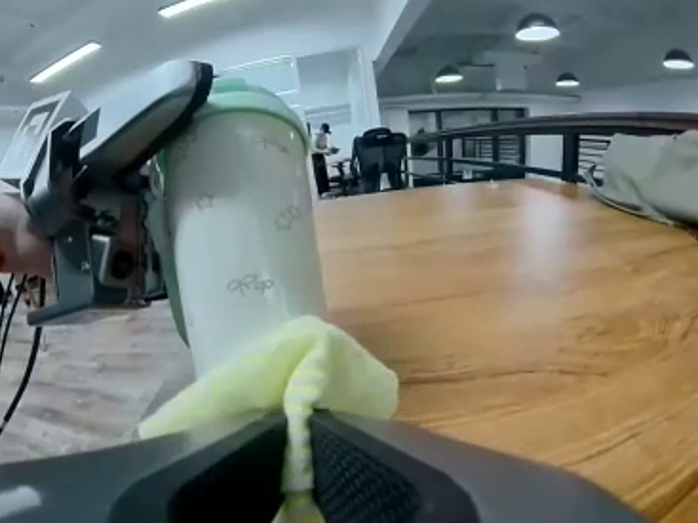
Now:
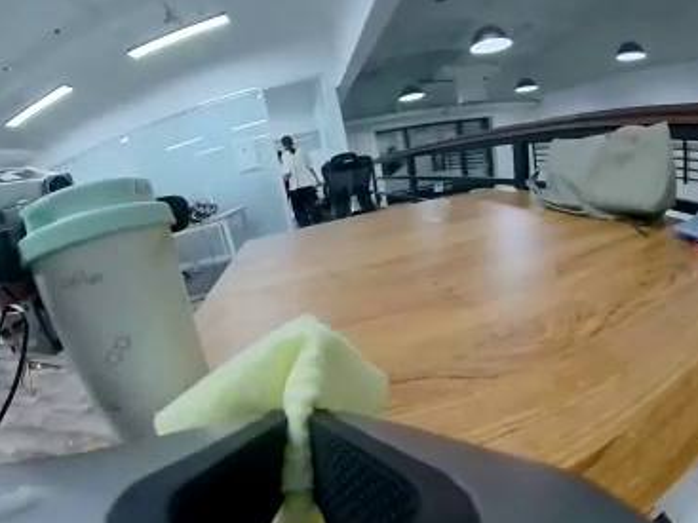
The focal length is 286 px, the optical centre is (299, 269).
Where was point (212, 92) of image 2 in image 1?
[243, 57]
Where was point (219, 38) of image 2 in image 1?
[254, 2]
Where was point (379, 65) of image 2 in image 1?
[418, 43]
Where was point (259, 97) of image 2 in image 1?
[292, 66]
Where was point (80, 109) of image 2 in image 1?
[107, 67]
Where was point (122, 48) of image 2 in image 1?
[153, 7]
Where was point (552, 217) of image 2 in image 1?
[608, 215]
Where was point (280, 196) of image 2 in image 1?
[305, 169]
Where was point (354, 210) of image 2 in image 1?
[384, 188]
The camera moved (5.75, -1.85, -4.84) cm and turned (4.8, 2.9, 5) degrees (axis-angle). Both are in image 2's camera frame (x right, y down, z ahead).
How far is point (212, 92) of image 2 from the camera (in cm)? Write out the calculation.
Match in image 1: (243, 57)
Lens distortion: too large to triangulate
Estimated depth ≈ 356.7 cm
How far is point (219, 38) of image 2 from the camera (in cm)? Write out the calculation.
Match in image 1: (254, 2)
Lens distortion: too large to triangulate
Estimated depth ≈ 324.0 cm
